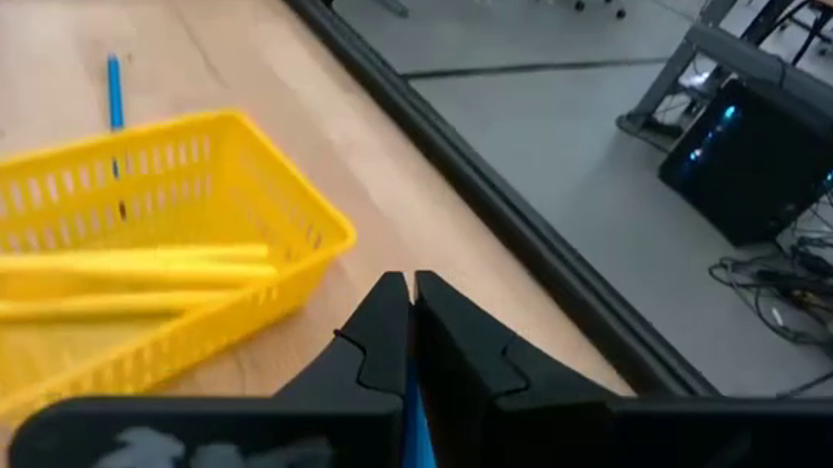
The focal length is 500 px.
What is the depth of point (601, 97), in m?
2.641
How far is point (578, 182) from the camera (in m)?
1.958
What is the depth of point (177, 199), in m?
0.271
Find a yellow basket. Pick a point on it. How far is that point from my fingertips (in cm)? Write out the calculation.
Where the fingertips would meet: pixel (408, 291), depth ≈ 10.9 cm
Yellow basket: pixel (183, 180), depth ≈ 26.9 cm
Ahead = object depth - fingertip depth = 26.9 - 10.9 = 16.0 cm
Right of the fingertips ≈ -10.6 cm
Down from the fingertips ≈ -3.3 cm
Distance = sqrt(ahead^2 + right^2 + down^2) = sqrt(16.0^2 + (-10.6)^2 + (-3.3)^2) = 19.5 cm
